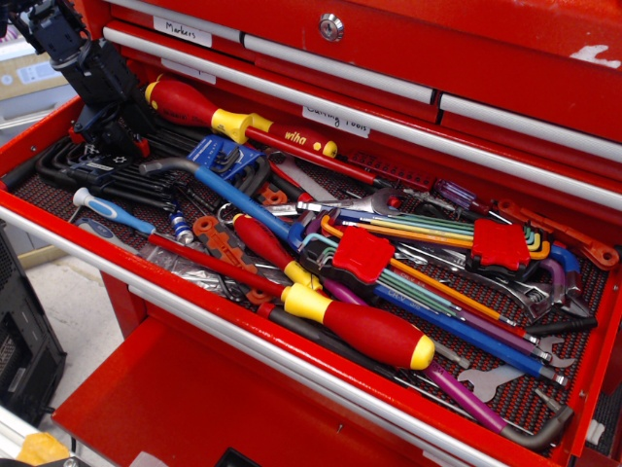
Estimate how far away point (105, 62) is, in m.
0.502
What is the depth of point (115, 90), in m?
0.519
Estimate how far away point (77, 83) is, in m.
0.520
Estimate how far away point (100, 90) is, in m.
0.522
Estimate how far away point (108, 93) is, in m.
0.523
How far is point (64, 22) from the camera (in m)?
0.487
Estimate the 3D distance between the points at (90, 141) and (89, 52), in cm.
7.7
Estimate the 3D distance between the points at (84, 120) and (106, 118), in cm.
3.0
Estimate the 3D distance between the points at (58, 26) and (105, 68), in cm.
4.7
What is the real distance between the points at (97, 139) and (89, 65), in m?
0.065
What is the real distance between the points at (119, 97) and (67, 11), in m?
0.079
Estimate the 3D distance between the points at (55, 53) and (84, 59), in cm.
2.5
